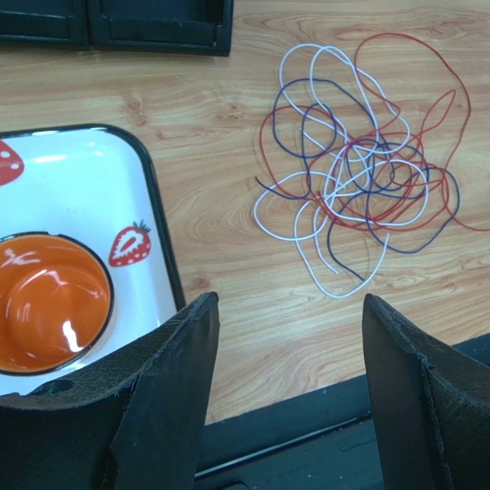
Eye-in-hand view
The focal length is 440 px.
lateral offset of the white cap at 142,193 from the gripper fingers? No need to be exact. not in the image
what's the side-to-side gap from the fingers to the cup at 33,303
No need to be exact. left 194 millimetres
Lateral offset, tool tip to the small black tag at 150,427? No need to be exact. no small black tag visible
